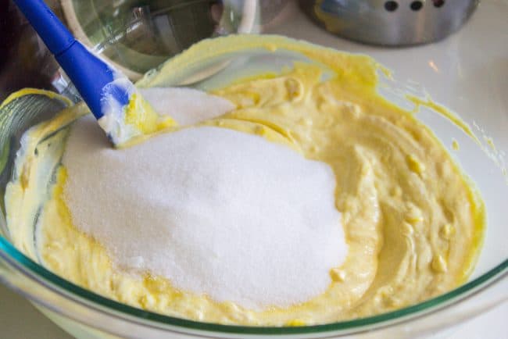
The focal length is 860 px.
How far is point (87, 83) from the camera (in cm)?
37.5
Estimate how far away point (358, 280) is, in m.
0.344
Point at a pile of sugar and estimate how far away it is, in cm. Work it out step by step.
Pixel: (208, 212)
Edge pixels: (67, 170), (346, 250)
Size in pixels = sqrt((346 - 67)**2 + (250 - 170)**2) = 290 px
Physical size ~ 12.0 cm
Depth = focal length * physical size / size in pixels = 860 * 12.0 / 290 = 35.6 cm
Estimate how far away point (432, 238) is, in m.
0.354
